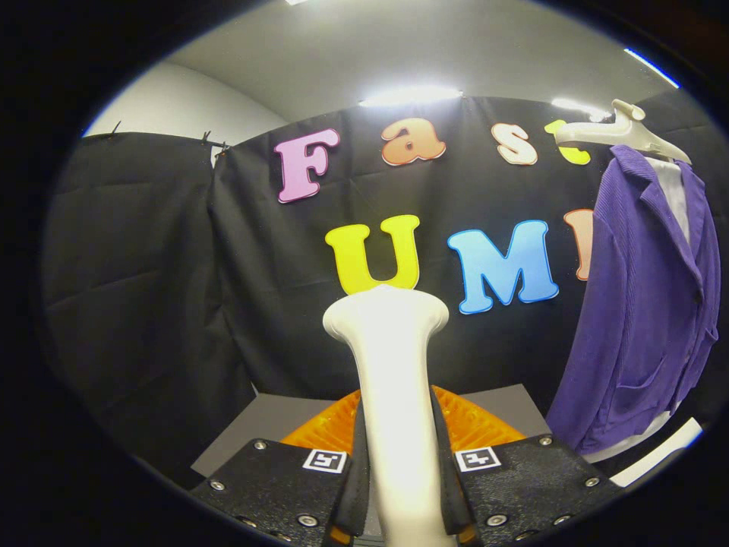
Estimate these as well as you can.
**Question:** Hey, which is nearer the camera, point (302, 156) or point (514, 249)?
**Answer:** point (514, 249)

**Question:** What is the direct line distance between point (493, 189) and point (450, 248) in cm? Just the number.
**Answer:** 28.3

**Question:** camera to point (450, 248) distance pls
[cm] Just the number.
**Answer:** 76.4

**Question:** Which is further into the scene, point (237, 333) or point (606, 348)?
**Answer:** point (237, 333)

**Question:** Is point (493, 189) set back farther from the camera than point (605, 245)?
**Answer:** Yep

